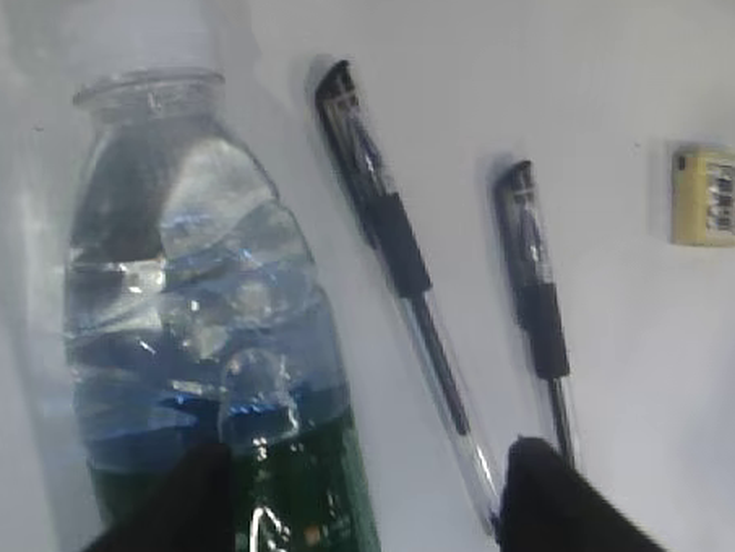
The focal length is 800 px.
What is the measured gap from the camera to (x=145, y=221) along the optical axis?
0.530 ft

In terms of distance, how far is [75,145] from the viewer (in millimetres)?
194

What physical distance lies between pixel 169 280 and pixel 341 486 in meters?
0.056

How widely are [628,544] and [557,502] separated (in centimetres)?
1.1

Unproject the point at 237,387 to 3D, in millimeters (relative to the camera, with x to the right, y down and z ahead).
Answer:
(-26, 22, 157)

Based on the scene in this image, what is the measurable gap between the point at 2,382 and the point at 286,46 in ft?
0.369

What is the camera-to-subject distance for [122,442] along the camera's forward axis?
159 millimetres

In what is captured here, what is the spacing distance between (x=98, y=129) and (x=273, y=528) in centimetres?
9.1

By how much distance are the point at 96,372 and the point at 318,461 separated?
4.9cm

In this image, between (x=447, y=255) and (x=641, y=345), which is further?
(x=641, y=345)

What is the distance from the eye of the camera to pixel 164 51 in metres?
0.163

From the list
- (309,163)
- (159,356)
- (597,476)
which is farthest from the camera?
(597,476)

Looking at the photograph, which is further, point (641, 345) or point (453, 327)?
point (641, 345)

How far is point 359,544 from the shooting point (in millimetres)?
170

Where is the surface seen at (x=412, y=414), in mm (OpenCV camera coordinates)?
(13, 41, 237)

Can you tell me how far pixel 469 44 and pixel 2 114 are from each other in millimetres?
134

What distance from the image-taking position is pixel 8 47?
0.616 ft

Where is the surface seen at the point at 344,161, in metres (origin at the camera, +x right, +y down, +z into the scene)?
(-0.006, -0.032, 0.223)

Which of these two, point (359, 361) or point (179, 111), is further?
point (359, 361)

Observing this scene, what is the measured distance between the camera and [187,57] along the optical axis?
0.165 metres

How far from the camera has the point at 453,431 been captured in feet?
0.797

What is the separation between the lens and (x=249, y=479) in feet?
0.509

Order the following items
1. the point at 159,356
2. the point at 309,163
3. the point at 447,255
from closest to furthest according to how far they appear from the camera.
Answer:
the point at 159,356
the point at 309,163
the point at 447,255
